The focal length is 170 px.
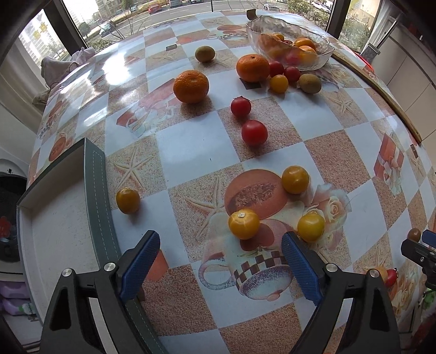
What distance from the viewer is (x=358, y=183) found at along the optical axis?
4.96 inches

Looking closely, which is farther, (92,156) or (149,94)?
(149,94)

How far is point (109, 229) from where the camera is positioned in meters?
0.119

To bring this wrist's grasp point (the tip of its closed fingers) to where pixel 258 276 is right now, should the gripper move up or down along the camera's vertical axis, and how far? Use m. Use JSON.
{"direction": "down", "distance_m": 0.034}

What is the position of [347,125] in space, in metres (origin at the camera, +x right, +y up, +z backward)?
(0.150, 0.071, -0.146)

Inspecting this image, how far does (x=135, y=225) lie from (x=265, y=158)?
0.415 feet

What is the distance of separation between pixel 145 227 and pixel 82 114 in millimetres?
218

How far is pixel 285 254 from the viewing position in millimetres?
103

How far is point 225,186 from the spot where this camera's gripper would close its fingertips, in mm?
36

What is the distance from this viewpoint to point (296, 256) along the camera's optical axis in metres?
0.083

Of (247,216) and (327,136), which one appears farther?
(327,136)

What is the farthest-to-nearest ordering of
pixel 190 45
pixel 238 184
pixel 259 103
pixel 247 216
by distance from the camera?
pixel 190 45 > pixel 259 103 > pixel 238 184 > pixel 247 216

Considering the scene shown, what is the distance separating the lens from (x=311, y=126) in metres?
0.147

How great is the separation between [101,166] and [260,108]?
174mm

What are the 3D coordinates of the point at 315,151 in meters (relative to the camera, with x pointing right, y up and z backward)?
(0.091, 0.033, -0.139)

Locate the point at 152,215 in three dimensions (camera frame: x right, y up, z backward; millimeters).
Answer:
(-57, -25, -131)

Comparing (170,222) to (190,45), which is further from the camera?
(190,45)

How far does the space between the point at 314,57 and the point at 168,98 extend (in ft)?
0.597

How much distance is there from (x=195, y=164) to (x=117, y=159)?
0.283 ft

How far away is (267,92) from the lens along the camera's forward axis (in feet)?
0.534

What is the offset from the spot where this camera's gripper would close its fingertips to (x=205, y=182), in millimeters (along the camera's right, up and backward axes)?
(-11, 38, -6)

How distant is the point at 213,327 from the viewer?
10.1 cm

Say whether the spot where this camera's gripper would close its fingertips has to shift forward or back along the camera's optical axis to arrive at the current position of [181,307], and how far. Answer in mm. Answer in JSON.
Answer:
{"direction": "back", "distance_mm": 22}

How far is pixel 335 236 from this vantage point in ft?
0.379

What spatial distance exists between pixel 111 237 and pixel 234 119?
0.509 ft

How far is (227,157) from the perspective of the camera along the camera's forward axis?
14.2 cm

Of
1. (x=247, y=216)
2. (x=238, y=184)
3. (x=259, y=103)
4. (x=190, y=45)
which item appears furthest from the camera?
(x=190, y=45)
